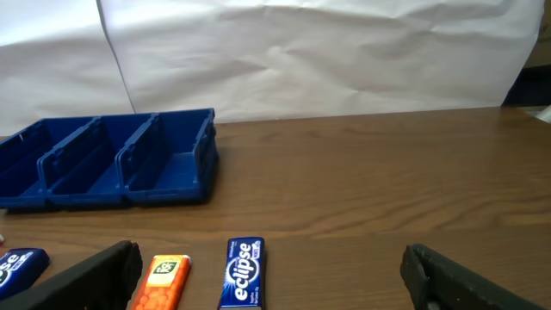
[INFO] fingertip-to-blue plastic three-compartment tray @ <65, 177> lateral offset: 28.6cm left
[INFO] fingertip-to-blue pack @ <245, 268> lateral offset: 2.9cm left
[INFO] up/down move to align with the blue pack @ <245, 268> (tool frame): 14.1cm down
